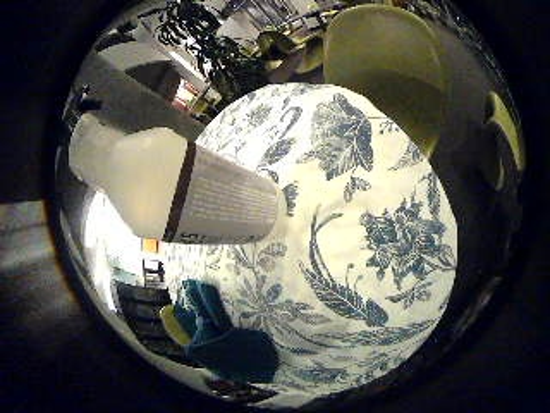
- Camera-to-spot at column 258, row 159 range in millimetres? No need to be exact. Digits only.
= 204
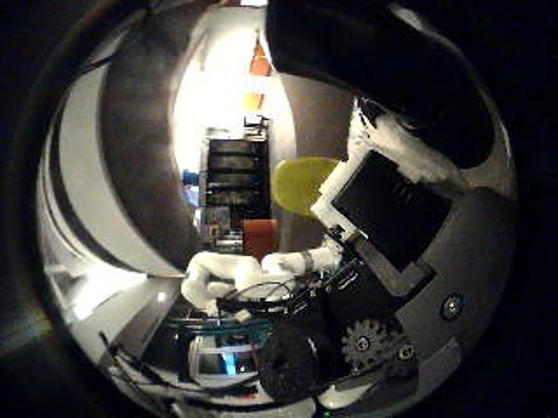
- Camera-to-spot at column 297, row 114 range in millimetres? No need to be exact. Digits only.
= 2457
